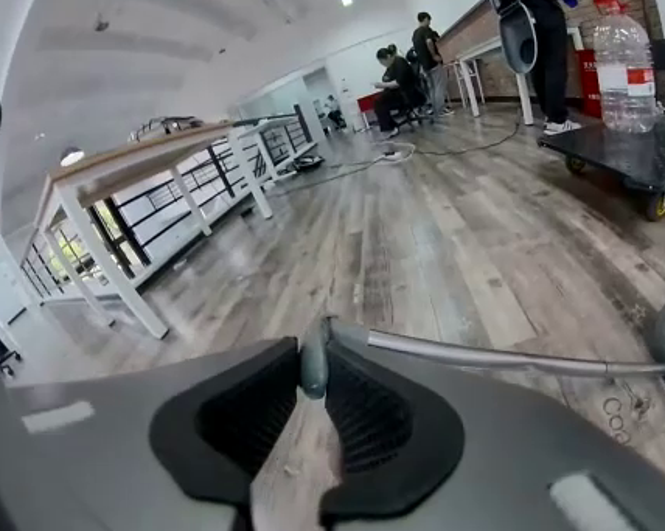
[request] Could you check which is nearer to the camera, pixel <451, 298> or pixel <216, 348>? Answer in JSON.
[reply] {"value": "pixel <451, 298>"}
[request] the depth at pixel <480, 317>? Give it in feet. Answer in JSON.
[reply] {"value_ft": 4.3}
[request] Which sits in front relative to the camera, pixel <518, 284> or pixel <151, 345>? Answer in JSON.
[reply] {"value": "pixel <518, 284>"}
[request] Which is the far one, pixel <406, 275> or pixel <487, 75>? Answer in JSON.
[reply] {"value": "pixel <487, 75>"}
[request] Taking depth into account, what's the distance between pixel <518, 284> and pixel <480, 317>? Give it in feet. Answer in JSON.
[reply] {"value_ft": 1.2}
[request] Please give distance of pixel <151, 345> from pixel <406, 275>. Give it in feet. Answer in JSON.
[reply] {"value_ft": 8.8}
